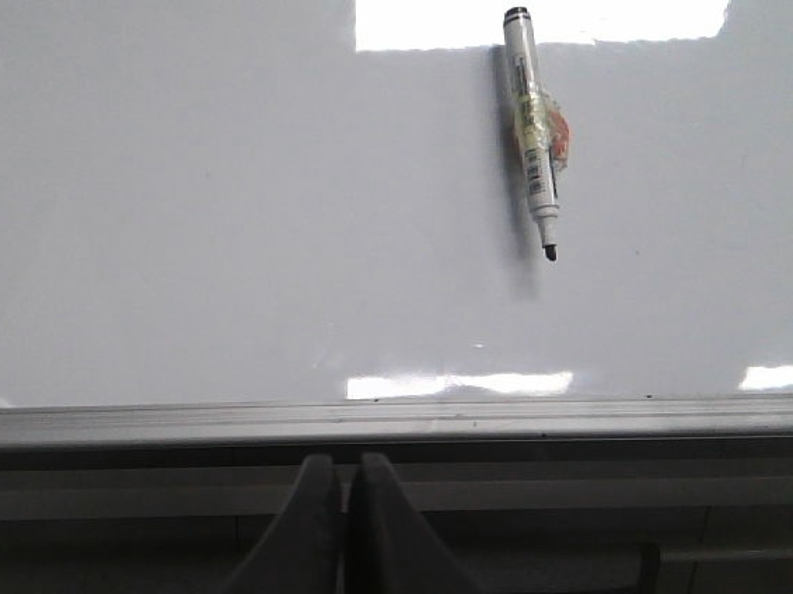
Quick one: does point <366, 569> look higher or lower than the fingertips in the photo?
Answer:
Lower
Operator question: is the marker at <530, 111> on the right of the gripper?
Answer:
Yes
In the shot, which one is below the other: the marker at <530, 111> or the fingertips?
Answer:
The fingertips
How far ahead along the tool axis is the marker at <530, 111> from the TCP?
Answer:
26.2 cm
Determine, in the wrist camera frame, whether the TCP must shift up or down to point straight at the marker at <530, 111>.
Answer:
Up
